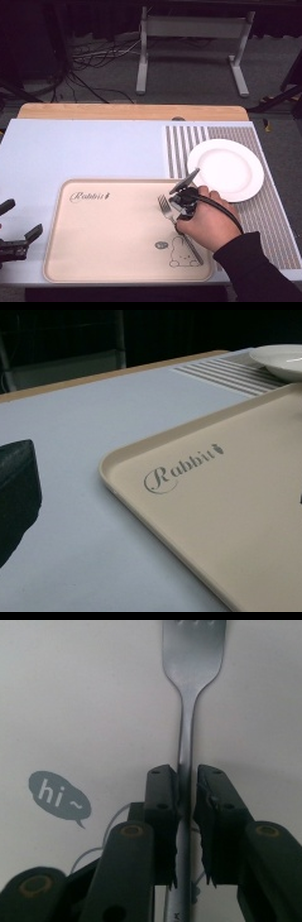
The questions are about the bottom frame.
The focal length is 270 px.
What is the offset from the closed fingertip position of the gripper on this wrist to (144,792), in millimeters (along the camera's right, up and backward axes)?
(-16, -3, -9)

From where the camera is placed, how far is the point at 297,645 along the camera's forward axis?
0.102 metres

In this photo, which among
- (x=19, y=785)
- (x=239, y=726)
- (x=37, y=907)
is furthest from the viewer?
(x=19, y=785)

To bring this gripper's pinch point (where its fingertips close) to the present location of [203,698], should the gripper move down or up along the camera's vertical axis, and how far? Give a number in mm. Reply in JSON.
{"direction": "up", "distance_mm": 35}

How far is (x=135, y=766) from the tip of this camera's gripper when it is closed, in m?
0.023

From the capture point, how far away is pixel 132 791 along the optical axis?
12.1cm

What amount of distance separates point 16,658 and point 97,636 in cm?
3.7

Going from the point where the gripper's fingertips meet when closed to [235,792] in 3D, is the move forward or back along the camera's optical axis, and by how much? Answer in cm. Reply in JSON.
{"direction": "back", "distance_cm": 3.4}

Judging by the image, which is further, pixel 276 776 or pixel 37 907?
pixel 276 776

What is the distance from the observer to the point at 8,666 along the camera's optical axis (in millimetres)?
122

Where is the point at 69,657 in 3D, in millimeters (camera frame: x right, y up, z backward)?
(-34, 48, -117)

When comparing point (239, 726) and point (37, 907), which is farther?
point (239, 726)

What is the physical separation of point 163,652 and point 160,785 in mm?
49

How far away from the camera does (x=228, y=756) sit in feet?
0.368

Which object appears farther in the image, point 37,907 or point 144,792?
point 144,792

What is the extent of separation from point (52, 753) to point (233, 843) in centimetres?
8.9

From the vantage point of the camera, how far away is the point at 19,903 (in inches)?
1.94

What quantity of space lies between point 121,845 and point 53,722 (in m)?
0.080

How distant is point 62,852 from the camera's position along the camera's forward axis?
13.2 centimetres

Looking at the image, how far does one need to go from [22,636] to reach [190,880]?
124 millimetres

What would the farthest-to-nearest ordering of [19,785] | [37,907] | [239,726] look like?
[19,785] → [239,726] → [37,907]

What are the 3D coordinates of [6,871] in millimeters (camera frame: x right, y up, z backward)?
(-72, -50, -138)

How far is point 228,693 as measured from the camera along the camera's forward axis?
0.109 meters

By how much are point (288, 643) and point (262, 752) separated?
0.140 feet

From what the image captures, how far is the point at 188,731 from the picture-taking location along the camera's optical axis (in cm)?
11.1

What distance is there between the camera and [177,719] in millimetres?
114

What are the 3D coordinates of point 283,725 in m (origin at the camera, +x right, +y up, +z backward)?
(0.053, 0.018, -0.107)
